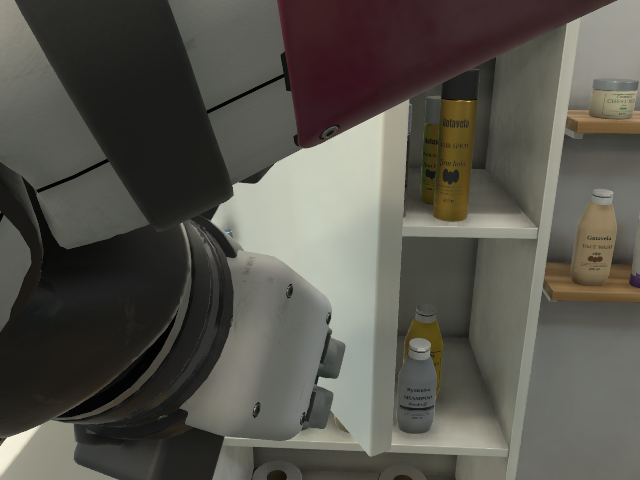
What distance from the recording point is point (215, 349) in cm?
15.8

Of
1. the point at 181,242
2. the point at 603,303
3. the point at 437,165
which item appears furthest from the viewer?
the point at 603,303

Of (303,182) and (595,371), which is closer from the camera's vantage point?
(303,182)

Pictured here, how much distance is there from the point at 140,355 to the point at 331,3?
94 millimetres

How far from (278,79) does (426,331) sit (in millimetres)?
928

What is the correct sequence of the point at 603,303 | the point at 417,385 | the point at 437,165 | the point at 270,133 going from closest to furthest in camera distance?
the point at 270,133 → the point at 437,165 → the point at 417,385 → the point at 603,303

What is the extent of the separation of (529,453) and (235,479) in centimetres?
66.7

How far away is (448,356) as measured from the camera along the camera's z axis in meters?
1.169

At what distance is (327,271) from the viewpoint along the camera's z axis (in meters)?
0.394

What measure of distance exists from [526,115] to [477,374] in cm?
50.0

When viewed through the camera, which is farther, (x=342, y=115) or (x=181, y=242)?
(x=181, y=242)

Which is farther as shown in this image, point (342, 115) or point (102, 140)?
point (342, 115)

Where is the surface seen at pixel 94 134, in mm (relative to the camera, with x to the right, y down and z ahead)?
(-29, -14, 77)

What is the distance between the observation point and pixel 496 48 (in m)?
0.112

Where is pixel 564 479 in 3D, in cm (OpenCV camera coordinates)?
(56.3, 55.2, 136.3)

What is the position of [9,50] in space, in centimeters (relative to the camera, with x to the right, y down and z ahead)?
(-3.5, -2.1, 6.6)

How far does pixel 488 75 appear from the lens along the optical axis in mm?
1060

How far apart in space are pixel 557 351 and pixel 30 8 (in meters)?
1.329

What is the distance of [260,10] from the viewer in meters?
0.078

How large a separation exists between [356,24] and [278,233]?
14.94 inches

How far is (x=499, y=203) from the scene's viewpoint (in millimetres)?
901

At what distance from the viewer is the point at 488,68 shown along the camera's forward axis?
105.6 centimetres

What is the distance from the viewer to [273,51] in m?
0.084
